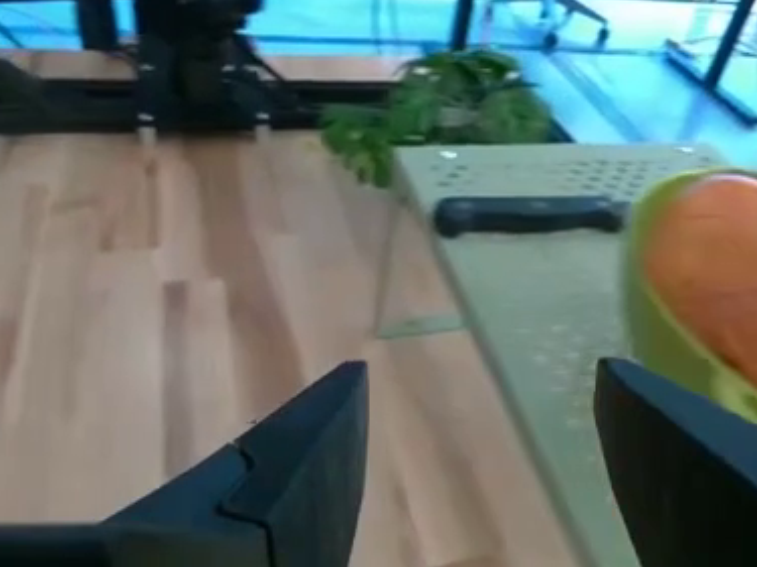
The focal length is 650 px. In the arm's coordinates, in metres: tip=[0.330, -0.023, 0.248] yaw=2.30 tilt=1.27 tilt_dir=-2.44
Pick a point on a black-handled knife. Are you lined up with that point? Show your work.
Black-handled knife: pixel (582, 210)
Spot straight below the gripper: below the picture
Gap right in the picture ≈ 0.080 m
Gap up in the picture ≈ 0.218 m
Picture right, in the arm's axes = (cos(yaw), sin(yaw)) = (cos(2.30), sin(2.30)) = (-0.666, 0.746)
Picture up, in the arm's axes = (-sin(yaw), cos(yaw)) = (-0.746, -0.666)
Move = gap right × picture right + gap up × picture up = 0.080 × (-0.666, 0.746) + 0.218 × (-0.746, -0.666) = (-0.216, -0.086) m
Goal = tip + move = (0.330, -0.023) + (-0.216, -0.086) = (0.114, -0.109) m
Length of the move = √((-0.216)² + (-0.086)²) = 0.232 m
Lined up (within 0.02 m)? 0.232 ≥ 0.02, so no
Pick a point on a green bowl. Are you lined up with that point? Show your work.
Green bowl: pixel (671, 352)
Spot straight below the gripper: below the picture
Gap right in the picture ≈ 0.065 m
Gap up in the picture ≈ 0.060 m
Picture right, in the arm's axes = (cos(yaw), sin(yaw)) = (cos(2.30), sin(2.30)) = (-0.666, 0.746)
Picture up, in the arm's axes = (-sin(yaw), cos(yaw)) = (-0.746, -0.666)
Move = gap right × picture right + gap up × picture up = 0.065 × (-0.666, 0.746) + 0.060 × (-0.746, -0.666) = (-0.088, 0.009) m
Goal = tip + move = (0.330, -0.023) + (-0.088, 0.009) = (0.242, -0.014) m
Length of the move = √((-0.088)² + 0.009²) = 0.088 m
Lined up (within 0.02 m)? 0.088 ≥ 0.02, so no
